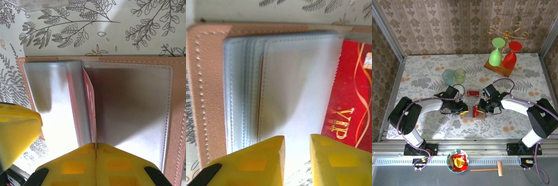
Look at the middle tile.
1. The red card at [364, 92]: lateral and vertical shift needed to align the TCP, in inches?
1.9 inches right; 0.3 inches up
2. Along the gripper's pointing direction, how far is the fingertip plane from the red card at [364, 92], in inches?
About 1.6 inches
